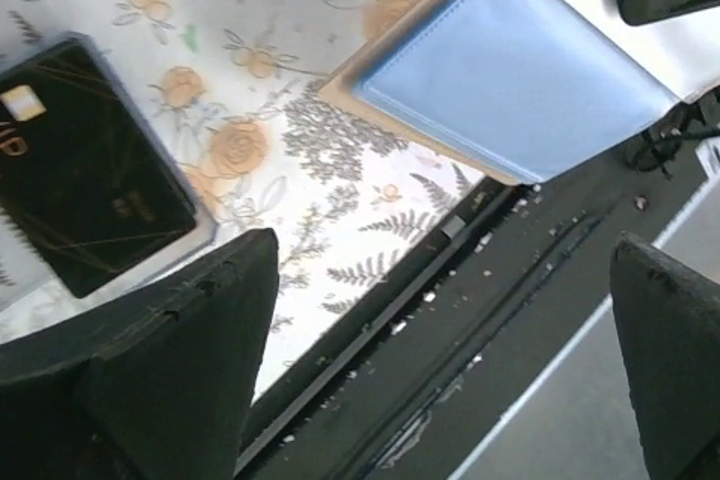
Measured left/right from the fingertips, the card holder seen at column 504, row 77 sits 2.0 cm right.
In the left-right direction, the thin black credit card seen at column 52, row 142 is displaced from the claw by 14.3 cm left.
The distance between the lens and the thin black credit card seen at column 52, row 142 is 23.6 cm.
